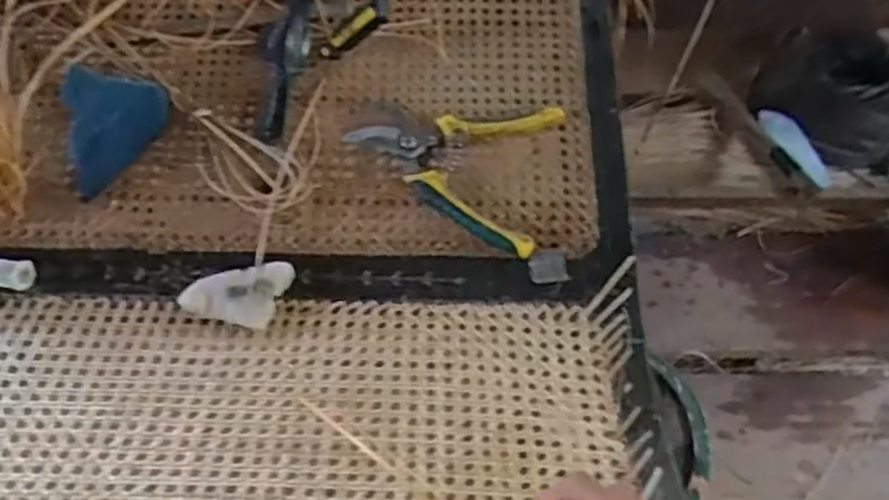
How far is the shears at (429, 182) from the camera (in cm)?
63.8
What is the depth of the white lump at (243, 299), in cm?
58.0
